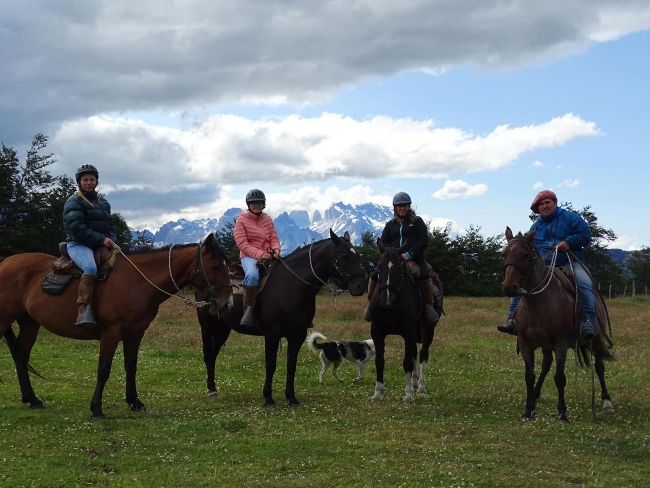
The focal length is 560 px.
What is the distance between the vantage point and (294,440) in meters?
8.00

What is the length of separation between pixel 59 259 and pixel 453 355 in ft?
37.4

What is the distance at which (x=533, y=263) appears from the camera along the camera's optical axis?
9.27 meters

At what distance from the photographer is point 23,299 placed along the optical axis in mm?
9922

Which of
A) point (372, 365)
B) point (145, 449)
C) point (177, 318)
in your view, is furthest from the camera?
point (177, 318)

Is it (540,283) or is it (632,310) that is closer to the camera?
(540,283)

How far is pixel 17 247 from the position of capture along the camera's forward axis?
1907 inches

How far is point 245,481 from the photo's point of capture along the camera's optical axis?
20.9 feet

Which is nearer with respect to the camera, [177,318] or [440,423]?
[440,423]

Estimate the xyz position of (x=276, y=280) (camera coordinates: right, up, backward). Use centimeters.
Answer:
(-93, -69, -1068)

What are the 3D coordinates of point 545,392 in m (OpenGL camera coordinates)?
(4.76, -3.21, -12.04)

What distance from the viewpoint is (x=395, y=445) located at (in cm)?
775

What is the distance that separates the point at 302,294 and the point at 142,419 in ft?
11.5

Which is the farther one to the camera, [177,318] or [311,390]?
[177,318]

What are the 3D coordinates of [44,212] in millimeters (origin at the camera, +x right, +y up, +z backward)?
(-25757, 2912, -51125)

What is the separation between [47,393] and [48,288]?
3.01m

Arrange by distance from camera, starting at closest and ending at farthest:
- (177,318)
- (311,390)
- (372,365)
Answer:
(311,390) < (372,365) < (177,318)

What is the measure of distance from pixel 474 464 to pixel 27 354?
834cm

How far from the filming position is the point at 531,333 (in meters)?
9.50

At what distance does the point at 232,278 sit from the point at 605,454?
7.28 metres

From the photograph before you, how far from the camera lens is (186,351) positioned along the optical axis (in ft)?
57.6

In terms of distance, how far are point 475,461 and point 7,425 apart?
7.16m

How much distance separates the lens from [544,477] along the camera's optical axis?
656 centimetres
